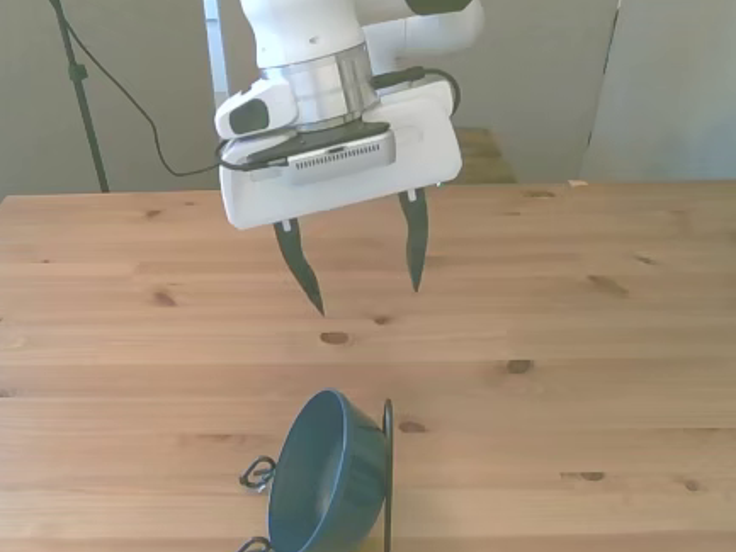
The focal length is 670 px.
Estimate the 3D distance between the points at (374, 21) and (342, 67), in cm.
9.3
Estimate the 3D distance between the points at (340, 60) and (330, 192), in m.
0.110
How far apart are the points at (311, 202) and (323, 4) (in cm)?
15.7
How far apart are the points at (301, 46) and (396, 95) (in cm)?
9.3
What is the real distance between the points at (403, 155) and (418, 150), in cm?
1.3
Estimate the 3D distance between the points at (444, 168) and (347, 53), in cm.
12.6
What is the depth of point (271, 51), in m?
0.494
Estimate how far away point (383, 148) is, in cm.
53.6
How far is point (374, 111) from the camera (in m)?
0.525
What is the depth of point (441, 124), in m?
0.529
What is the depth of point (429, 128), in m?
0.530
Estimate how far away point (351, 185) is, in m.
0.546
